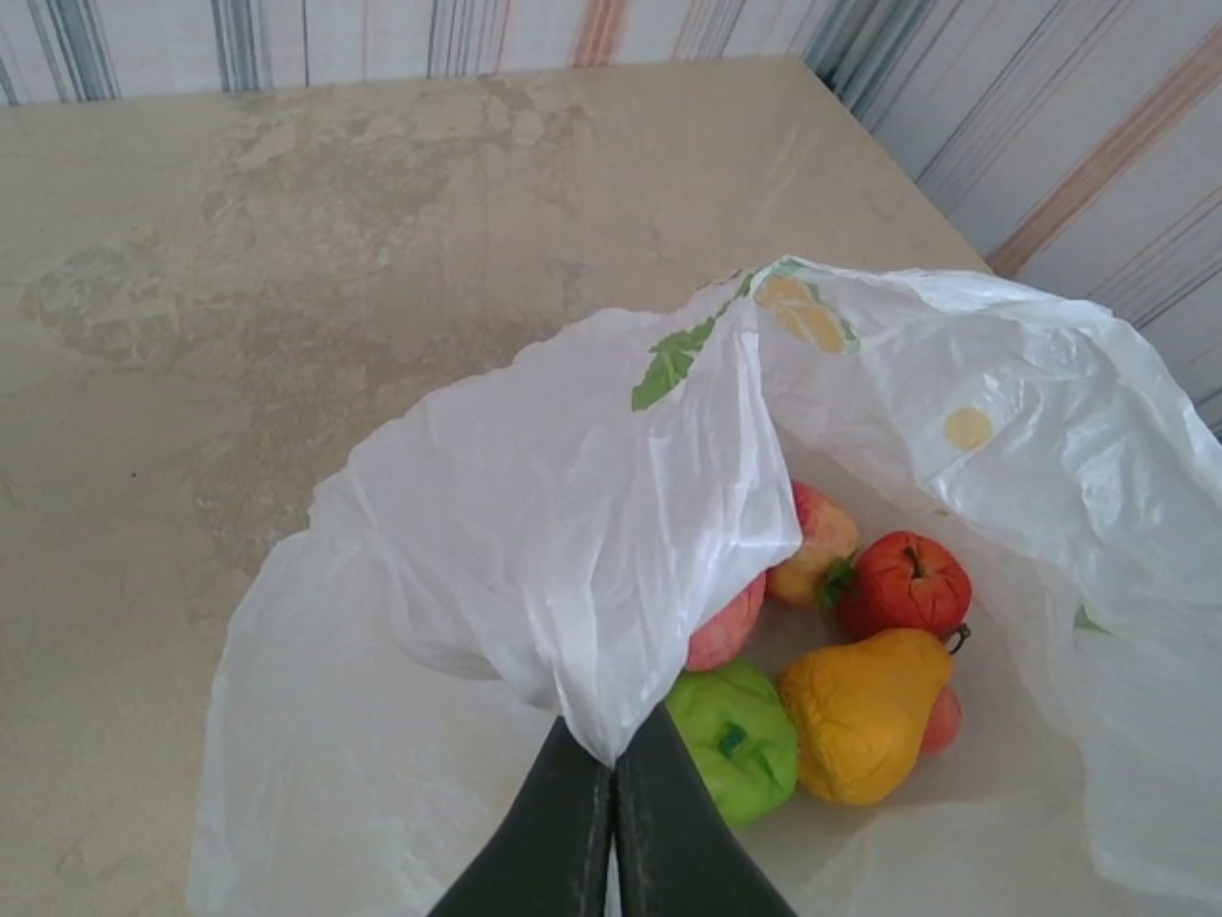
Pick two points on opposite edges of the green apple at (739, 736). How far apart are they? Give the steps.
True span: about 5.7 cm
Opposite edges: (708, 672), (774, 808)
Span in pixels = sqrt((774 - 708)^2 + (808 - 672)^2) = 151 px
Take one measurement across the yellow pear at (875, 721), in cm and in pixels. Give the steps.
True span: about 6.1 cm
Opposite edges: (857, 643), (892, 790)
Span in pixels = sqrt((892 - 857)^2 + (790 - 643)^2) = 151 px
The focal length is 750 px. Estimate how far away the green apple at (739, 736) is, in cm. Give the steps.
Depth = focal length * true span / span in pixels = 750 * 5.7 / 151 = 28.3 cm
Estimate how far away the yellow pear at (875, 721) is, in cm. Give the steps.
Depth = focal length * true span / span in pixels = 750 * 6.1 / 151 = 30.3 cm
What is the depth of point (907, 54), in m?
0.696
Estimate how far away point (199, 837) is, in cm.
27.1
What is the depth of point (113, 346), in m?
0.358
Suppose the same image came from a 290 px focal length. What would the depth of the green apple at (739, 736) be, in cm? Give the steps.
Depth = focal length * true span / span in pixels = 290 * 5.7 / 151 = 10.9 cm
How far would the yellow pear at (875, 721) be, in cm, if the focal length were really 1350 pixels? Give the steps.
Depth = focal length * true span / span in pixels = 1350 * 6.1 / 151 = 54.5 cm
